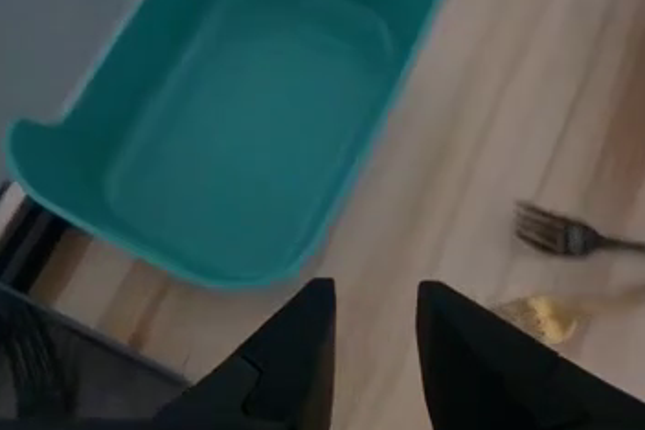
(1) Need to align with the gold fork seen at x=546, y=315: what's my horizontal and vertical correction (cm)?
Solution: 10 cm to the right, then 10 cm down.
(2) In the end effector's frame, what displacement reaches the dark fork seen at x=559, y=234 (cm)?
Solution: 11 cm to the right, then 7 cm down, then 20 cm forward.
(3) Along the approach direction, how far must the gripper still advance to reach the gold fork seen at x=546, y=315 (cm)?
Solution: 17 cm.
